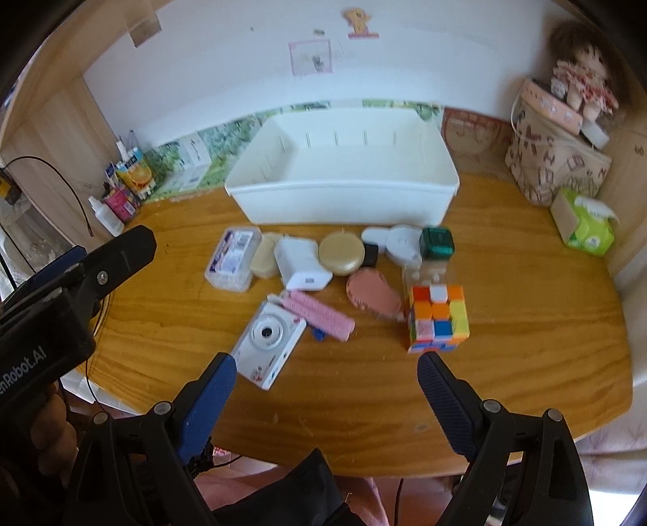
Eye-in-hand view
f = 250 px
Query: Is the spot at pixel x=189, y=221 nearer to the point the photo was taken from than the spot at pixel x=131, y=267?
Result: no
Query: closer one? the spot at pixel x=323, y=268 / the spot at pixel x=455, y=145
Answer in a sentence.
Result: The spot at pixel x=323, y=268 is nearer.
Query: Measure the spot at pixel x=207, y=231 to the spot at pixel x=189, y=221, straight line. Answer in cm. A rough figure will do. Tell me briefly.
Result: About 7cm apart.
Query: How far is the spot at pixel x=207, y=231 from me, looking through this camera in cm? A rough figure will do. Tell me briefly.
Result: Roughly 39cm.
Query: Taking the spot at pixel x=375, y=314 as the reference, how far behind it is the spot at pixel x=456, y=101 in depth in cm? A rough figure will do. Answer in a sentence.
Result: It's 5cm farther away.
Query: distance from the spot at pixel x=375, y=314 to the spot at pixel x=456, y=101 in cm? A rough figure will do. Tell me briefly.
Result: About 42cm apart.
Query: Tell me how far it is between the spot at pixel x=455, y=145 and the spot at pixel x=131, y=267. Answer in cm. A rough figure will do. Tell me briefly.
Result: Looks like 56cm.
